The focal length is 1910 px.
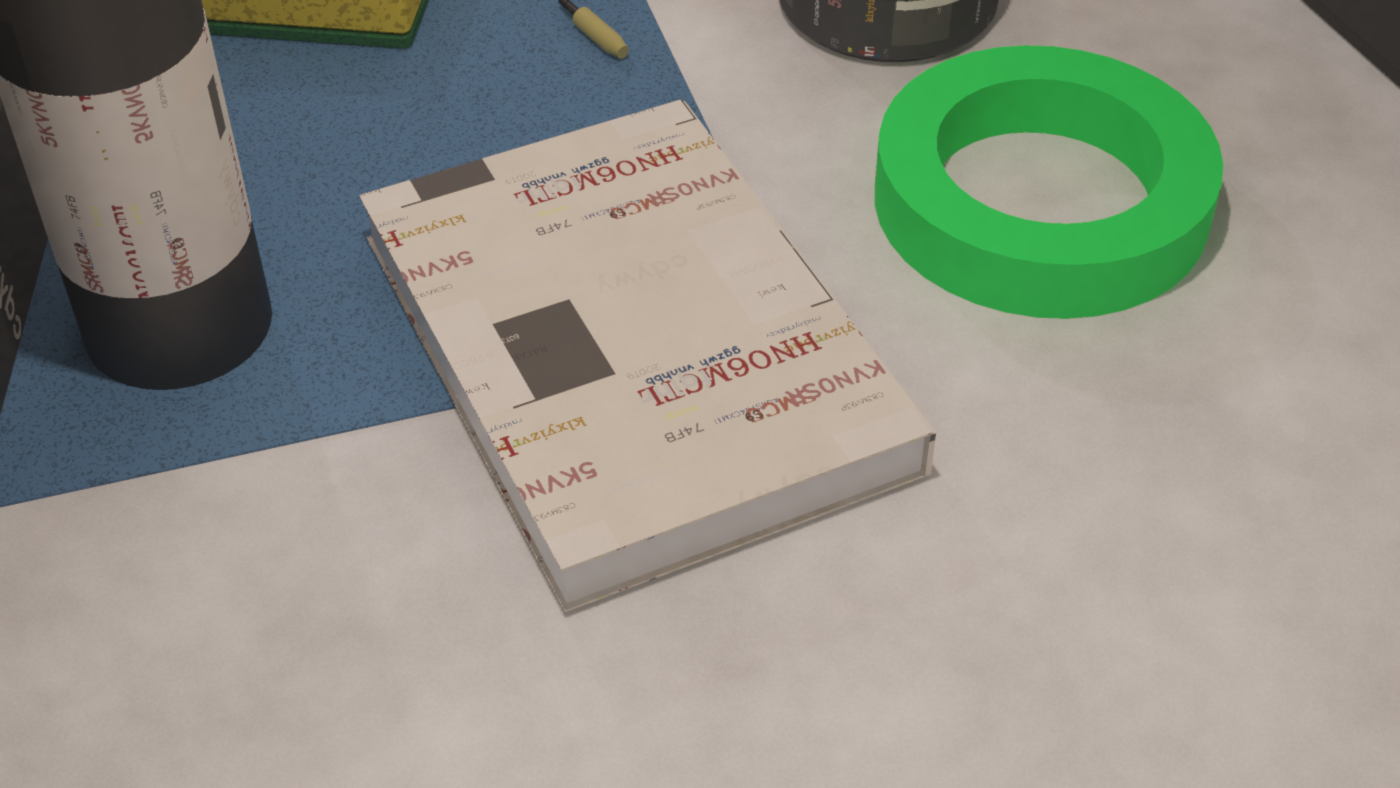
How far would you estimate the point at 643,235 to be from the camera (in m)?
0.62

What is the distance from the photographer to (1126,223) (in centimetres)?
61.5

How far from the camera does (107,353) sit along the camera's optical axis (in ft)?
1.94

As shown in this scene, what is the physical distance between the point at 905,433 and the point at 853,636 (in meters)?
0.06

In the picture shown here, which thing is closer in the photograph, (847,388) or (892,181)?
(847,388)

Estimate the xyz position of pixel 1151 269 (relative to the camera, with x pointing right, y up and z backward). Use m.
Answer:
(0.145, 0.040, -0.613)

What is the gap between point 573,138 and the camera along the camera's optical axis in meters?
0.65

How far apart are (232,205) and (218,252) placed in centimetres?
1.5

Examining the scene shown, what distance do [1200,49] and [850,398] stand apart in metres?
0.25

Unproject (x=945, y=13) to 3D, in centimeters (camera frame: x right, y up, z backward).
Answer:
(9.0, 13.9, -69.7)

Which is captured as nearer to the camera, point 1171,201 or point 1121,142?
point 1171,201

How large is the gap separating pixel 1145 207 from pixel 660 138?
164 millimetres

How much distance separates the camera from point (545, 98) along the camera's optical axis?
2.288 ft

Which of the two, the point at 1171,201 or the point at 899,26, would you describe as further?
the point at 899,26

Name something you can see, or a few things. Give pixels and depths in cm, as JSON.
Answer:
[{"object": "book", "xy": [640, 350], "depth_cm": 58.1}]

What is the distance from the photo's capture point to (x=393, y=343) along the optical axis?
0.61 meters

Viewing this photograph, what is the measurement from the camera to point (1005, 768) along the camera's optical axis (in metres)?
0.50

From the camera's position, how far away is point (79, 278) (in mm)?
568
